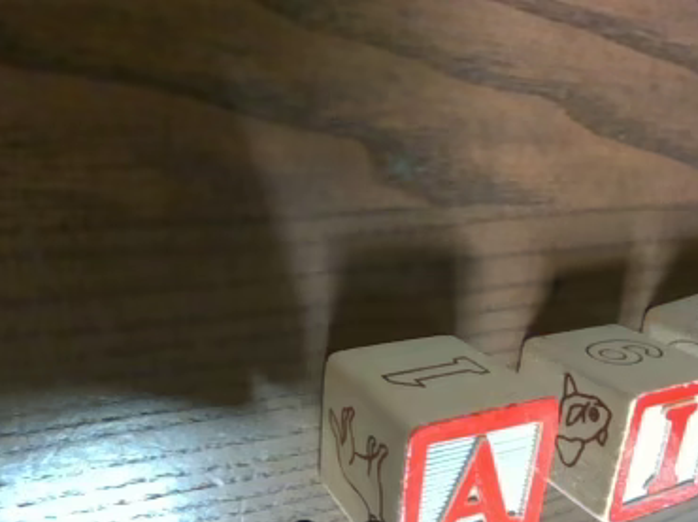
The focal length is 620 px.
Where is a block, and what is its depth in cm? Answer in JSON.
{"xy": [438, 423], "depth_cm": 9.3}
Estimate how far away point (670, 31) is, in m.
0.123
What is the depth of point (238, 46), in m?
0.089
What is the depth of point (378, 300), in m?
0.115
